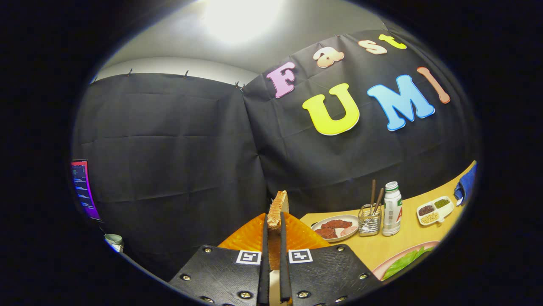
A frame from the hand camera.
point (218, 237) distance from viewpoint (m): 0.535
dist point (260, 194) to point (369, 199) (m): 0.632
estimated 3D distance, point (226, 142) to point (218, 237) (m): 0.629
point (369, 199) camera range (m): 0.518
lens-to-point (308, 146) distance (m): 0.735
